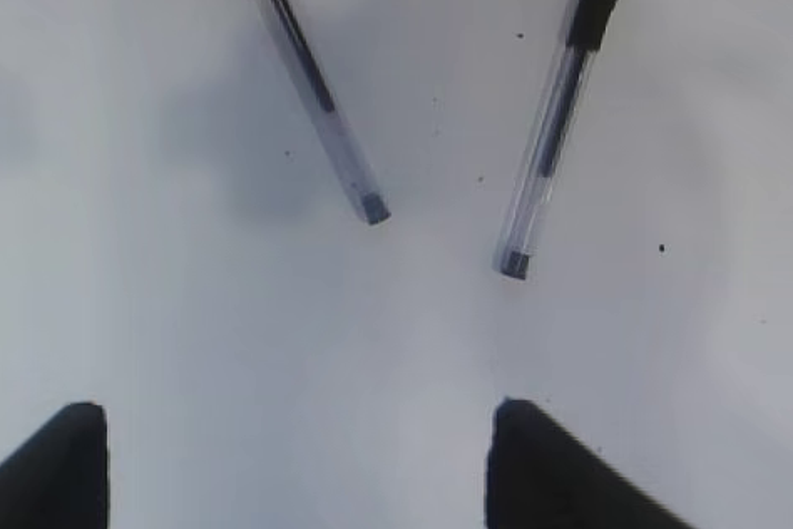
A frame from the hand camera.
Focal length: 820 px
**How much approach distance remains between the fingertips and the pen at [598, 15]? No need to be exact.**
20cm

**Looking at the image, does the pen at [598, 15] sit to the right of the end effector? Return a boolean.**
true

